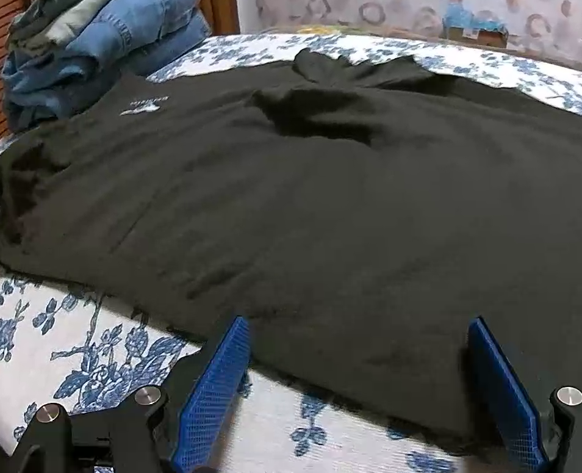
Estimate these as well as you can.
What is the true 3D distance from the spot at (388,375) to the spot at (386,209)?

~2.7 inches.

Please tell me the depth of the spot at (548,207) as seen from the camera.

~5.3 inches.

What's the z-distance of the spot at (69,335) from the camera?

~5.0 inches.

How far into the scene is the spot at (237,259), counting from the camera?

~5.5 inches.

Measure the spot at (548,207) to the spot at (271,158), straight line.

~5.0 inches.

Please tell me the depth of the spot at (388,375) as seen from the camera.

~4.0 inches.

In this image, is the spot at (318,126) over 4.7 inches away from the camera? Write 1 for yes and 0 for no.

1

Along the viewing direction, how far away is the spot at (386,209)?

~5.9 inches.

